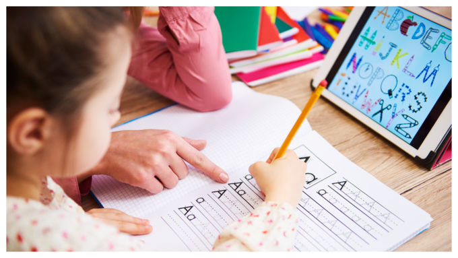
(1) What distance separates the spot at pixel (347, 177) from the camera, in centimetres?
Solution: 53.1
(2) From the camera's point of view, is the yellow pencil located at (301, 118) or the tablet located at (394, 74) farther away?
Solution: tablet
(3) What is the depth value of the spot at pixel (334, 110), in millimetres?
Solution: 657
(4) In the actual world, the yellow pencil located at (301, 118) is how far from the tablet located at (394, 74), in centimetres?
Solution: 20.9
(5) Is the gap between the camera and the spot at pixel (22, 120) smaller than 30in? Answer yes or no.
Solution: Yes
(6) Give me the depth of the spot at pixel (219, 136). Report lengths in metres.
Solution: 0.579
